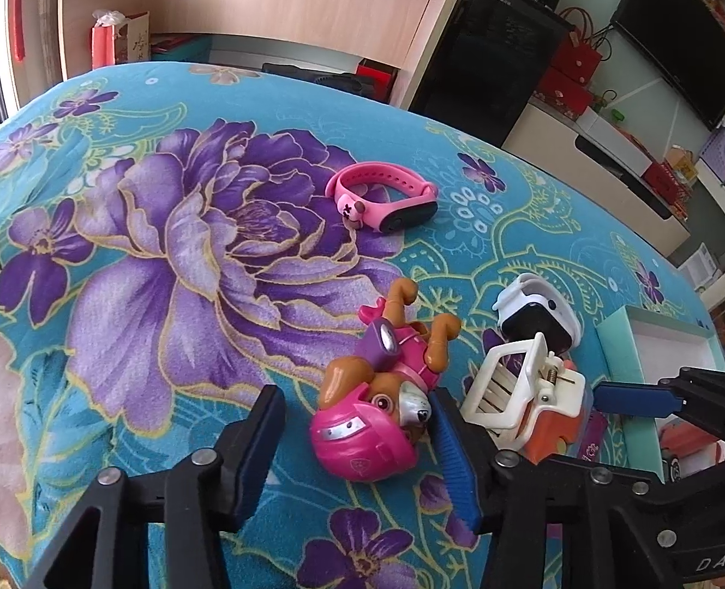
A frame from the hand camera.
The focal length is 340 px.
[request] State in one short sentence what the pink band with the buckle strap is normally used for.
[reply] It is normally worn around the wrist, like a watch.
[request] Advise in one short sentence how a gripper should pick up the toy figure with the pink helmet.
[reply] Close the jaws gently around its helmet or body, and avoid pulling on its thin legs.
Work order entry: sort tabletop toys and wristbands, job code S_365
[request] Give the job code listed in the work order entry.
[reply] S_365
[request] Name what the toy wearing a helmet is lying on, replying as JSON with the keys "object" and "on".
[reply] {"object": "toy wearing a helmet", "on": "flowered cloth"}
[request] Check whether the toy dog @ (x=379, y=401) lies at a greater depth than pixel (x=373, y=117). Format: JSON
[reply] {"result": false}
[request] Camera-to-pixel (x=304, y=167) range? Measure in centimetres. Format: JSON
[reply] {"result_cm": 20.1}
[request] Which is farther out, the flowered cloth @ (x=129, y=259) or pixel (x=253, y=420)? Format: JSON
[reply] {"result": "flowered cloth @ (x=129, y=259)"}
